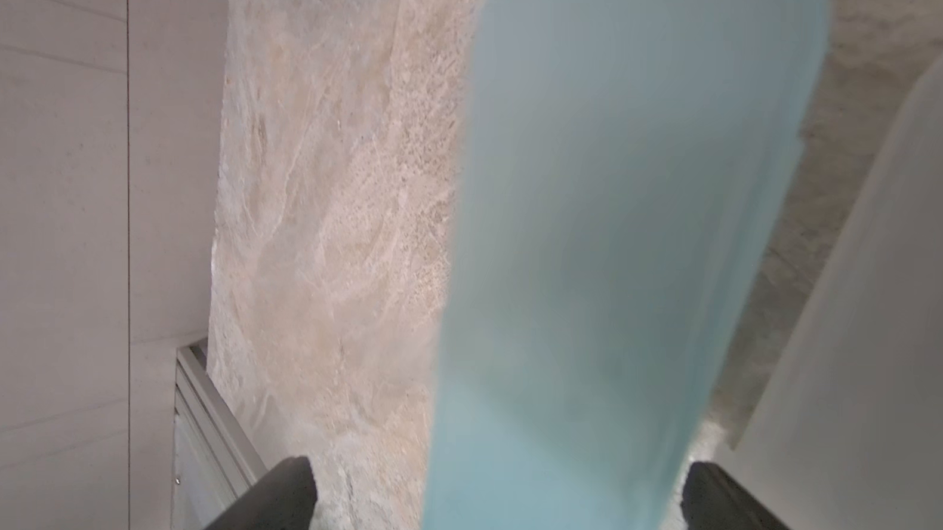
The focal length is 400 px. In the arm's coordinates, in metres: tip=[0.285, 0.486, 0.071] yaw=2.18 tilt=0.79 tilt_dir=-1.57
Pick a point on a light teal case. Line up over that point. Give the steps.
Light teal case: at (650, 42)
Going straight down, the gripper lands at: (594, 408)
Gap right in the image ≈ 0.017 m
Gap up in the image ≈ 0.105 m
Image right, in the arm's axes = (cos(yaw), sin(yaw)) = (cos(2.18), sin(2.18)) = (-0.572, 0.820)
Image up, in the arm's axes = (-sin(yaw), cos(yaw)) = (-0.820, -0.572)
Move = gap right * image right + gap up * image up = 0.017 * (-0.572, 0.820) + 0.105 * (-0.820, -0.572) = (-0.096, -0.046) m
Target = tip + move = (0.285, 0.486) + (-0.096, -0.046) = (0.189, 0.440) m
Distance to move = sqrt((-0.096)^2 + (-0.046)^2) = 0.106 m
Lined up before moving (within 0.02 m)? 0.106 >= 0.02, so no
